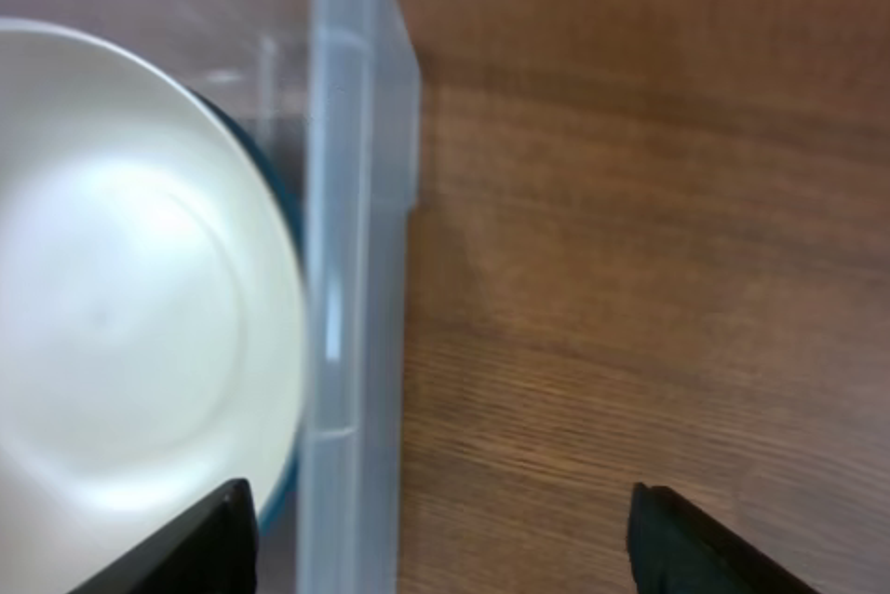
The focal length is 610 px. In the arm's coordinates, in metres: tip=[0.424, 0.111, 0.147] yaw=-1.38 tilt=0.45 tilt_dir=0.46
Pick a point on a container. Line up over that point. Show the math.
Container: at (270, 28)
Going straight down, the gripper lands at: (508, 373)
Error right in the picture ≈ -0.108 m
Error up in the picture ≈ 0.151 m
Picture right, in the arm's axes = (cos(yaw), sin(yaw)) = (cos(-1.38), sin(-1.38)) = (0.190, -0.982)
Picture up, in the arm's axes = (-sin(yaw), cos(yaw)) = (0.982, 0.190)
Move = error right * picture right + error up * picture up = -0.108 * (0.190, -0.982) + 0.151 * (0.982, 0.190) = (0.128, 0.135) m
Target = tip + move = (0.424, 0.111) + (0.128, 0.135) = (0.552, 0.246) m
Length of the move = sqrt(0.128^2 + 0.135^2) = 0.186 m
Lined up before the move (within 0.02 m)? 0.186 >= 0.02, so no
